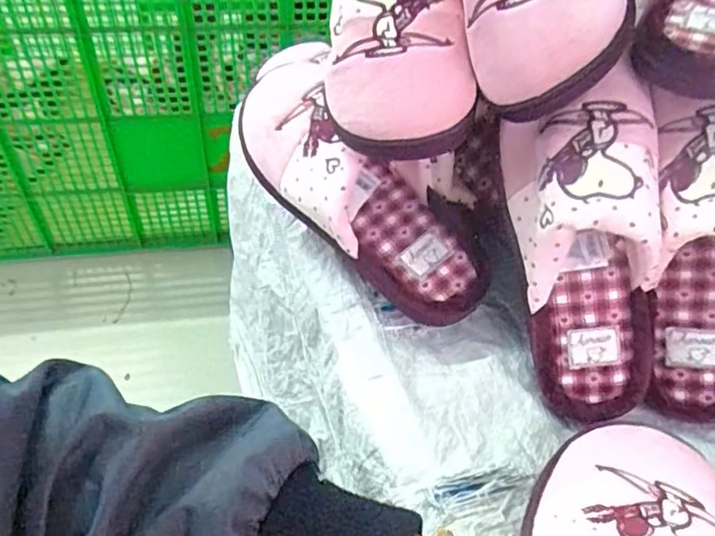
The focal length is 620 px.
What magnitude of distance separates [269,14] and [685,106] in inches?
25.52

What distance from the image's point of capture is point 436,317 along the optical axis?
425 millimetres

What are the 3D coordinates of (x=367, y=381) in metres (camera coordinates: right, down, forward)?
(0.007, 0.076, 0.414)

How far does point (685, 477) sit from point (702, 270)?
14.0 centimetres

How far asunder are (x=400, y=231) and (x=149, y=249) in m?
0.81

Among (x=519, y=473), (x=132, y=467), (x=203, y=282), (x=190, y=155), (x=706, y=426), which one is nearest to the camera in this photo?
(x=132, y=467)

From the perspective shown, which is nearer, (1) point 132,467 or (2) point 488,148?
(1) point 132,467

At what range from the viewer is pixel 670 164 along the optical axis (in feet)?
1.27

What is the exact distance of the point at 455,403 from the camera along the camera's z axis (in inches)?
16.09

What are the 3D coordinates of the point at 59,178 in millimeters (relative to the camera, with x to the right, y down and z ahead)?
(-478, -143, 993)

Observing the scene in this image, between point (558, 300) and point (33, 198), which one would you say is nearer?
point (558, 300)

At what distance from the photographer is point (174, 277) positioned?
3.657 feet

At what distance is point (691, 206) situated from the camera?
364mm

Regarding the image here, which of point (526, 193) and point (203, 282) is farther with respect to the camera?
point (203, 282)

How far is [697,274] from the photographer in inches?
16.14

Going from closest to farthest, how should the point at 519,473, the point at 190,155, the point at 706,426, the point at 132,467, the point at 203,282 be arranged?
1. the point at 132,467
2. the point at 519,473
3. the point at 706,426
4. the point at 190,155
5. the point at 203,282

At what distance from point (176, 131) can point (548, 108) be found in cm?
73.3

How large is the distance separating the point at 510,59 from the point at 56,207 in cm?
90.3

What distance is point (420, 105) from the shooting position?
370 mm

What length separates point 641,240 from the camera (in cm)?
35.6

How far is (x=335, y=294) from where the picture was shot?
0.46m

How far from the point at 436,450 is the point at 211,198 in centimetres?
80.2

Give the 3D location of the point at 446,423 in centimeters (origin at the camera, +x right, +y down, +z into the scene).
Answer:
(5.8, 10.0, 39.9)
